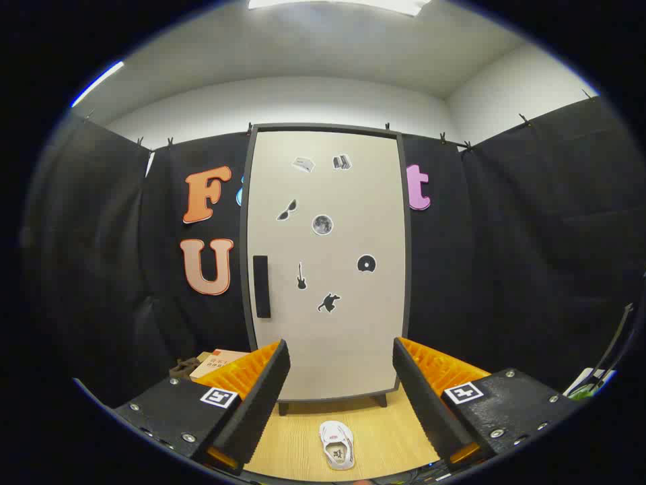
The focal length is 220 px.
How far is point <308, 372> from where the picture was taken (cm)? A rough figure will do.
Somewhere near 42 cm.

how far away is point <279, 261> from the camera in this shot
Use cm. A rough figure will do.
Roughly 43 cm.

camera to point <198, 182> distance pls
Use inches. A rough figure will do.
I'd estimate 37 in.

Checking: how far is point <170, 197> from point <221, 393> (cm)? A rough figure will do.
Just about 120 cm.

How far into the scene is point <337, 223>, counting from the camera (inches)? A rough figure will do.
17 in from the camera.

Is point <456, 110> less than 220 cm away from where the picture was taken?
Yes.

